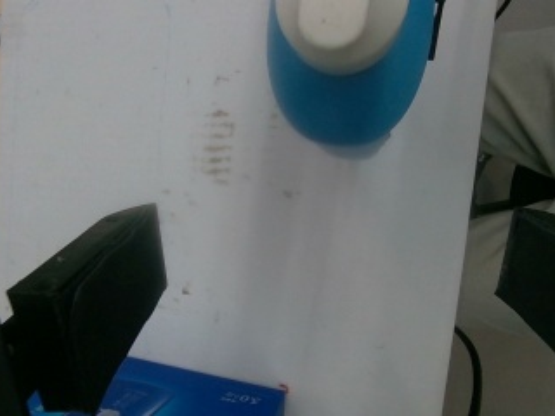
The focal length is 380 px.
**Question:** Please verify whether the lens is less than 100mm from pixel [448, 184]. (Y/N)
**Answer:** N.

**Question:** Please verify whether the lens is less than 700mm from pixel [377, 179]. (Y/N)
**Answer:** Y.

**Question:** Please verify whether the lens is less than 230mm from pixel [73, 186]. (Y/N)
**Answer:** N.

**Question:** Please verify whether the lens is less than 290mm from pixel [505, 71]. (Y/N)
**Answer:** N.

